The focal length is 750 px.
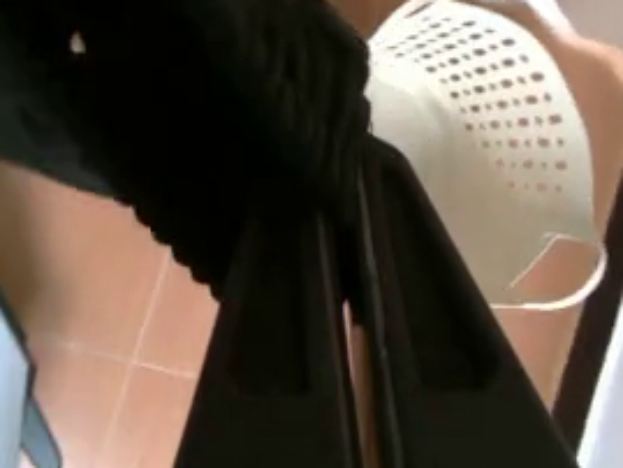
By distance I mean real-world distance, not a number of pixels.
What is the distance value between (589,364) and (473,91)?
60.3cm

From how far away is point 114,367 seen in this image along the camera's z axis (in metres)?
1.207

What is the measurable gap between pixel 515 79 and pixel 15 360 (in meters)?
0.812

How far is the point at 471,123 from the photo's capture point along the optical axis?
1307 millimetres

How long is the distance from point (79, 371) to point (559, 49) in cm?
106.9

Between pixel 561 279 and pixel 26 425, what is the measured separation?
76.8 centimetres

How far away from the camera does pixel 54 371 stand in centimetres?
116.9

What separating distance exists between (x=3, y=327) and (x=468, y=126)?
2.684ft

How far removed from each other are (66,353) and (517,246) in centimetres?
71.5

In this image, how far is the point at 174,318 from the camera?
124.2cm

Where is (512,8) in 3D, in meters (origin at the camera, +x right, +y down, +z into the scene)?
(0.381, -0.430, 1.429)

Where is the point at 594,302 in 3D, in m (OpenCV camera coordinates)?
(0.555, 0.132, 1.529)

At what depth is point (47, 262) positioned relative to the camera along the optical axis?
3.801 ft

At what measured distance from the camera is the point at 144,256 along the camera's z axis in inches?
47.96

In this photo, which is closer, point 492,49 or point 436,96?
point 492,49

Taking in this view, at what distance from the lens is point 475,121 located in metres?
1.296

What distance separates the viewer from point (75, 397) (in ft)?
3.884

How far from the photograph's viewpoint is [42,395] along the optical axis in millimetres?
1164

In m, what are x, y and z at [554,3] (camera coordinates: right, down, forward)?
(0.447, -0.426, 1.391)
